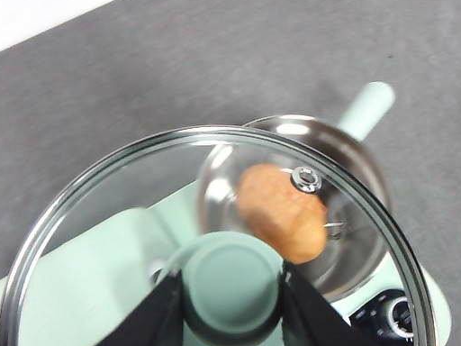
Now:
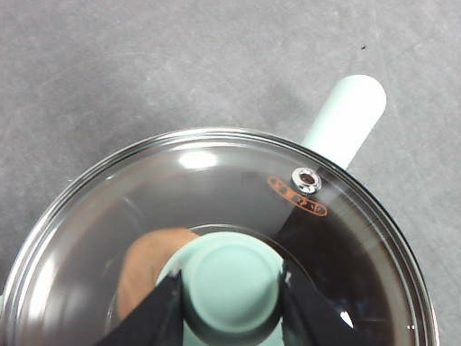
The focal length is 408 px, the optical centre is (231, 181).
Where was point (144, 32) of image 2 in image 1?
[232, 40]
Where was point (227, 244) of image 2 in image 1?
moved
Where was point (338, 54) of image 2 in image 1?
[370, 61]
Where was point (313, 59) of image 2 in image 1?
[352, 63]
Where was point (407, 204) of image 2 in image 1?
[409, 170]
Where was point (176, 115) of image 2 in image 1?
[252, 100]
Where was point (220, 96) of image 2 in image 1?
[283, 88]
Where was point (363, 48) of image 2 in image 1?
[389, 57]
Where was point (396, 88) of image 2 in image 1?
[411, 88]
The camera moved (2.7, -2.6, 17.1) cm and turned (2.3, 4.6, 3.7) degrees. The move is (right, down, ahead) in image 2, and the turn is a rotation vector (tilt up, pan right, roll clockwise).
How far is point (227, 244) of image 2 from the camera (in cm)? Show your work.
Same point in image 1: it moved, so can't triangulate
Depth ≈ 12.0 cm
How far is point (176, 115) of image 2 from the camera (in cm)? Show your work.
Same point in image 1: (252, 100)
Lens distortion: small
Corrected for the turn = (252, 100) rotated by (-2.3, -4.6, -3.7) degrees = (215, 117)
Shift in x = 215 - 176 = 39 px
Pixels from centre = 215 - 231 = -16 px
Depth = (focal length · move right - pixels from centre · move ahead) / shift = (408 · 2.7 - (-16) · 17.1) / 39 = (1101.6 - (-273.6)) / 39 = 1375.2 / 39 = 35.3 cm
